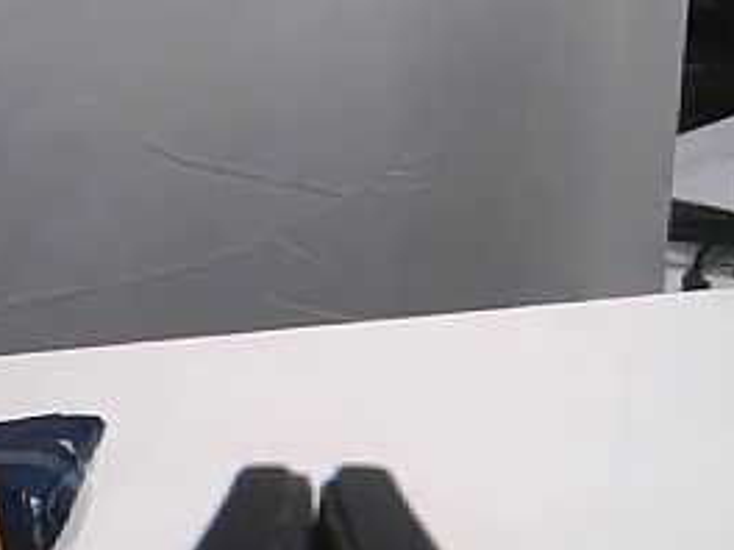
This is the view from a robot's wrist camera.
Find the distance between the point at (70, 543) and the camera. Answer: 0.550m
In terms of depth, which comes first from the camera: the point at (284, 398) or the point at (73, 101)? Answer: The point at (284, 398)
What depth does the camera see the point at (215, 445) at? Answer: 0.607m
What depth does the camera see the point at (87, 151) at? Answer: 1.049m
